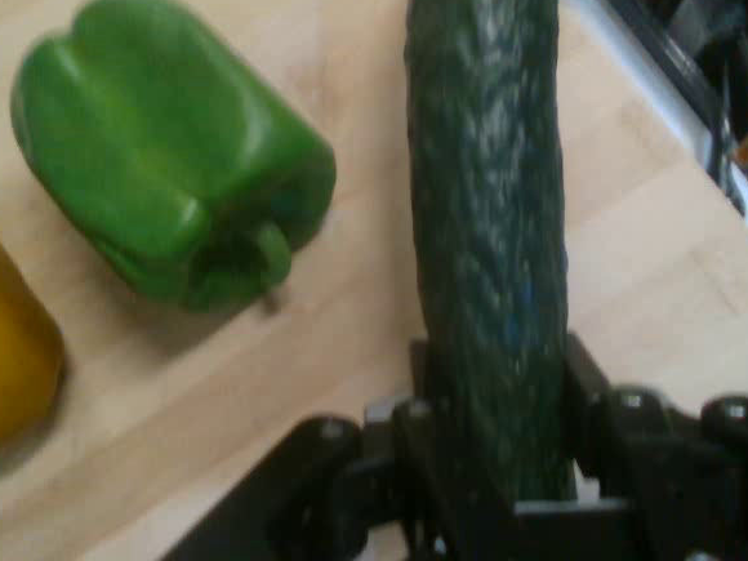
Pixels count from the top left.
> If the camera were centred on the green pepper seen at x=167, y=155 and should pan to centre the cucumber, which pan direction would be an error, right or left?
left
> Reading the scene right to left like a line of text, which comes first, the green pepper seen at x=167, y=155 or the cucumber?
the cucumber
